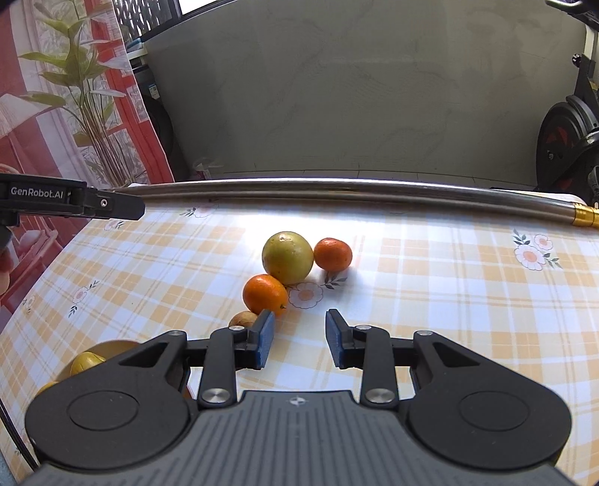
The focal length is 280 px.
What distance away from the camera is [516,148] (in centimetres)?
95.5

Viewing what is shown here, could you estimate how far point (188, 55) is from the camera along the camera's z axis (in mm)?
1166

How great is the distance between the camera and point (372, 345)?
0.085 m

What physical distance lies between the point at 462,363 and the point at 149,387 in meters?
0.085

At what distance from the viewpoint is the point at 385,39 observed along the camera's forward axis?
0.883 m

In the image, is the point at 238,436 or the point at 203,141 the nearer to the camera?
the point at 238,436

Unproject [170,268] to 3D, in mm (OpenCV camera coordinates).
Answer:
(-152, 25, 311)

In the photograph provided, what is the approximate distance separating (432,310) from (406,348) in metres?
0.145

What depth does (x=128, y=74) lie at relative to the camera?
70.5 centimetres

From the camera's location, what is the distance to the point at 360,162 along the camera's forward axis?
1341mm

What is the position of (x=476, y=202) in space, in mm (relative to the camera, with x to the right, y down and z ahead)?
(211, -53, 278)

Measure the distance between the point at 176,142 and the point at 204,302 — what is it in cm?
164.5

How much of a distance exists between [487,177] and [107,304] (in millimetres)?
1500

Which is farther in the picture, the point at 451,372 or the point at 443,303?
the point at 443,303

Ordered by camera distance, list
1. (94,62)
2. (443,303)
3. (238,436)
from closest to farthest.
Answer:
(238,436) < (443,303) < (94,62)

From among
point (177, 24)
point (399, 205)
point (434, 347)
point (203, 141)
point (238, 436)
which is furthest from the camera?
point (203, 141)

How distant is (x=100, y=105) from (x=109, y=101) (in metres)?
0.037

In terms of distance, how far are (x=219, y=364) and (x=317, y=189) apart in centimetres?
29.9

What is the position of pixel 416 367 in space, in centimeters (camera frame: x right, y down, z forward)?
(3.7, 3.7, 7.5)

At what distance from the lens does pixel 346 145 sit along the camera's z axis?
1.306 m

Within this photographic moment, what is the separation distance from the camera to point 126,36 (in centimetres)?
115.9

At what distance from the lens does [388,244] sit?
275 millimetres

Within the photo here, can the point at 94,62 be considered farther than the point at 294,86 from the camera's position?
No
